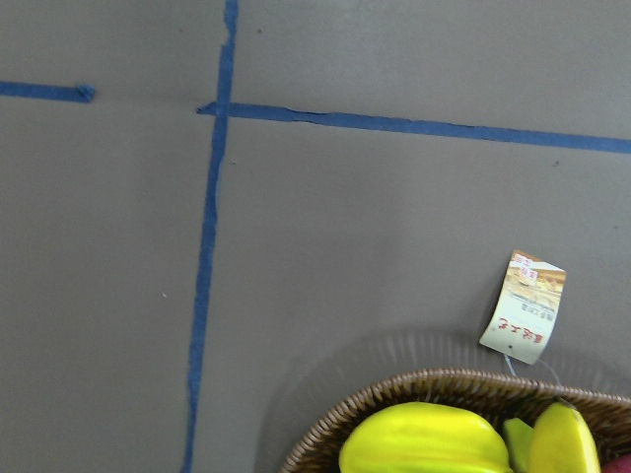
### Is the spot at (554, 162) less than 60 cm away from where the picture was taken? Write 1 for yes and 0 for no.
1

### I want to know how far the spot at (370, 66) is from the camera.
Estimated at 32.6 cm.

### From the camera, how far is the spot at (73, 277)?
31.3 cm.

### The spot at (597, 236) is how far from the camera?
It's roughly 33.2 cm from the lens.

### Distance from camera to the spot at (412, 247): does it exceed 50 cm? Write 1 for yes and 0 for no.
0

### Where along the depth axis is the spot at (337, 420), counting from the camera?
27.7 cm or so.

